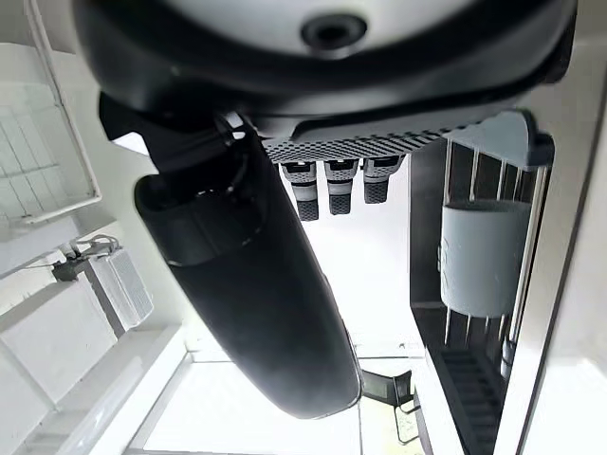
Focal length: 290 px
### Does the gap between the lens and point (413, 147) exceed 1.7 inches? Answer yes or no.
yes

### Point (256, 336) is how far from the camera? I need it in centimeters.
7 centimeters

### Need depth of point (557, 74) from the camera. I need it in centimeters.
13 centimeters

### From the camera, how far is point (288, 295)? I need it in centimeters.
6 centimeters

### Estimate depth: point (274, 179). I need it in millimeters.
62 millimeters

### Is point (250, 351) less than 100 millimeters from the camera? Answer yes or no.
yes

